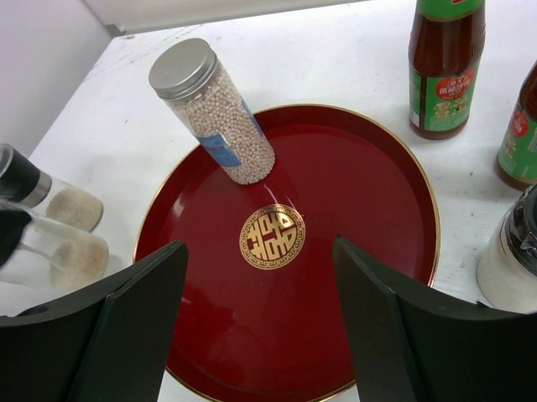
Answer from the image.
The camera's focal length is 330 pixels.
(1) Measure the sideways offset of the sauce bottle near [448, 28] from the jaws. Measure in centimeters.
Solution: Right: 12.8 centimeters.
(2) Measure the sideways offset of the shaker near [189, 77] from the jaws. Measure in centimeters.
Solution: Left: 5.5 centimeters.
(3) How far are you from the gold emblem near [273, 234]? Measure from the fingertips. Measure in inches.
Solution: About 7.2 inches.
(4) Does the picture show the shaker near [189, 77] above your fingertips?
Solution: Yes.
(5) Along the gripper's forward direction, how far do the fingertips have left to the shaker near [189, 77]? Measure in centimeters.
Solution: About 15.2 centimeters.
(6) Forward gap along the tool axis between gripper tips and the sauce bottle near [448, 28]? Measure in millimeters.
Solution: About 153 millimeters.
